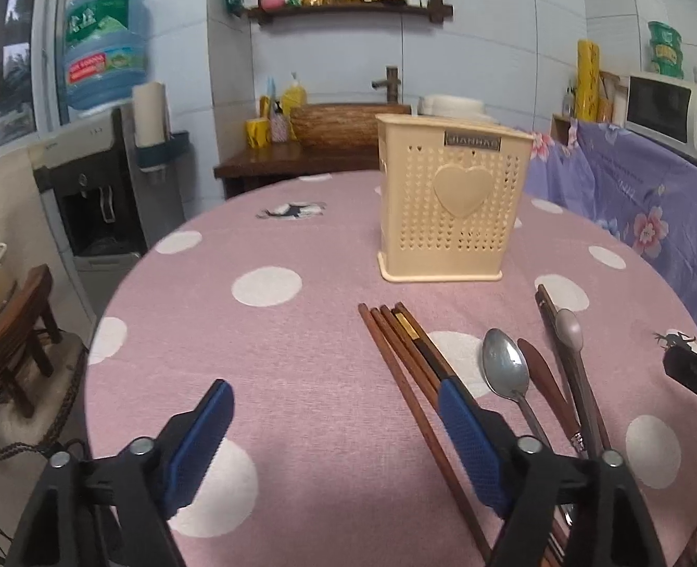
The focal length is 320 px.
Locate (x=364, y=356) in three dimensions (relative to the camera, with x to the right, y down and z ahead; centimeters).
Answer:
(1.2, 5.4, 23.3)

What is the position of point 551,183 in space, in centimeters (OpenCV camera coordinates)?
(58.3, -29.2, 75.1)

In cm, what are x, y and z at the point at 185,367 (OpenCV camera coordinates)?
(-12.7, 6.5, 22.0)

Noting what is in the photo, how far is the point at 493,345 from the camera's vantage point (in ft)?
0.70

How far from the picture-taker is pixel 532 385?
0.659 feet

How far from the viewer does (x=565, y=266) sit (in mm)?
346

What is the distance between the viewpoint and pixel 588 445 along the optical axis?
0.473 feet

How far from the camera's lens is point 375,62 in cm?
102.9

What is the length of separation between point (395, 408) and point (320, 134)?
2.701 ft

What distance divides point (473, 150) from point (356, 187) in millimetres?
355

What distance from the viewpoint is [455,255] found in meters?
0.30

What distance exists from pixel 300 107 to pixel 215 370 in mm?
843

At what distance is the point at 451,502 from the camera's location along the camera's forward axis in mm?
137

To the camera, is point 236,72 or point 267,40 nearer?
point 236,72

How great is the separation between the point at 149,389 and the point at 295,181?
518 mm

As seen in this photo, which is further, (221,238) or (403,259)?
(221,238)

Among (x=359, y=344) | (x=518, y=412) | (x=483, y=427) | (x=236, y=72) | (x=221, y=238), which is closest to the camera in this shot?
(x=483, y=427)

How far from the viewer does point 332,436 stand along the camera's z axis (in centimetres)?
17.7

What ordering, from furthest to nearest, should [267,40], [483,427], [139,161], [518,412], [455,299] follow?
[267,40] → [139,161] → [455,299] → [518,412] → [483,427]

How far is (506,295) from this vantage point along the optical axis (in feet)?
0.97

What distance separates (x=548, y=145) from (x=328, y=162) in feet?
2.14

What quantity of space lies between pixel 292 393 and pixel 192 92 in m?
0.95
